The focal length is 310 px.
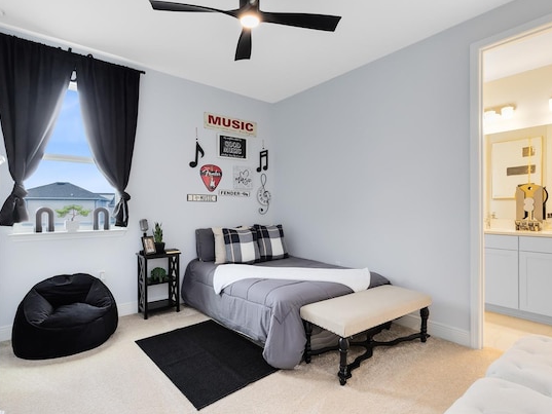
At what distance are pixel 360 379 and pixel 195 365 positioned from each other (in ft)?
3.94

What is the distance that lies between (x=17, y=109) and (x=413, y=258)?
12.8 ft

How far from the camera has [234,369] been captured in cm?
231

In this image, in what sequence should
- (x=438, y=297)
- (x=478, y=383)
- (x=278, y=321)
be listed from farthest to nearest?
(x=438, y=297), (x=278, y=321), (x=478, y=383)

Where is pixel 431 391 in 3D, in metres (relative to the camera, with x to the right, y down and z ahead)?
(1.00, 1.20, 2.05)

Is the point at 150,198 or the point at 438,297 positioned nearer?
the point at 438,297

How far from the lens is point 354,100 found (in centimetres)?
364

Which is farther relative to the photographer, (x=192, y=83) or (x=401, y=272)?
(x=192, y=83)

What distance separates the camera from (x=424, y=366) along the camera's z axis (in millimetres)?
2377

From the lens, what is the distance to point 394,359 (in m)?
2.48

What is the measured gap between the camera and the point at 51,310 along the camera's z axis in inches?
106

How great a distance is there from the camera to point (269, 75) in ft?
12.4

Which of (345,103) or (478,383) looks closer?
(478,383)

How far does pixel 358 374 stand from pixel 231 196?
2.73 metres

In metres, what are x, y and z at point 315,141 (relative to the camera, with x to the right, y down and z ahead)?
(0.51, -0.87, 4.14)

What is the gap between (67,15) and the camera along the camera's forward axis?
2.57 meters

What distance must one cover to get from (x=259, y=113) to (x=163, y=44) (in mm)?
1808

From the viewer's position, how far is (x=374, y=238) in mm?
3439

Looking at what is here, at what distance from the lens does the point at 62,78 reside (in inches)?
117

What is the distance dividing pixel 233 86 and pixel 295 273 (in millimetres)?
2583

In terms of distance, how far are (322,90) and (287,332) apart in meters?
3.00

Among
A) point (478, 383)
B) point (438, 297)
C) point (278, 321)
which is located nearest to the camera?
point (478, 383)

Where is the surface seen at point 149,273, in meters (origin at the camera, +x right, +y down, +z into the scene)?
(-1.45, 0.76, 3.55)
